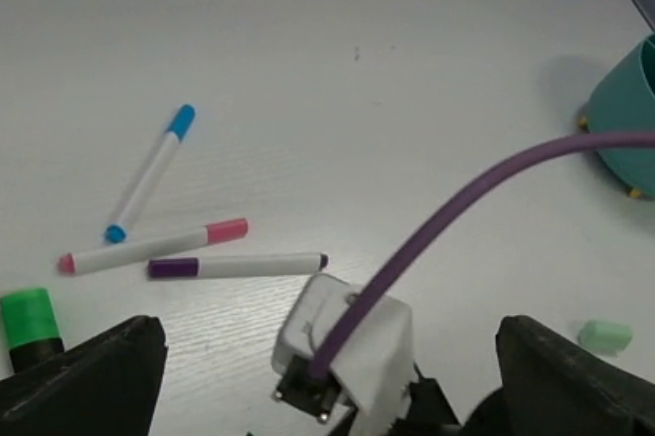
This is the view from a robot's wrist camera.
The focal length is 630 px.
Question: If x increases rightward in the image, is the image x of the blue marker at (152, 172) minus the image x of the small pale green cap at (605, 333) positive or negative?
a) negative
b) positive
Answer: a

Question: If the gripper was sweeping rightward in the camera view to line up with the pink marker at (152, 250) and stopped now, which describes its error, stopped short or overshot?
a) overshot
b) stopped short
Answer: a

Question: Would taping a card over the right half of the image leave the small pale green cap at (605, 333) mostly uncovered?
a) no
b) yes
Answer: a

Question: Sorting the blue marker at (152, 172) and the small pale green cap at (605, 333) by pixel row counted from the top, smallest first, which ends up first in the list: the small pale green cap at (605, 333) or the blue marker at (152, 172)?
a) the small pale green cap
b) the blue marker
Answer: b

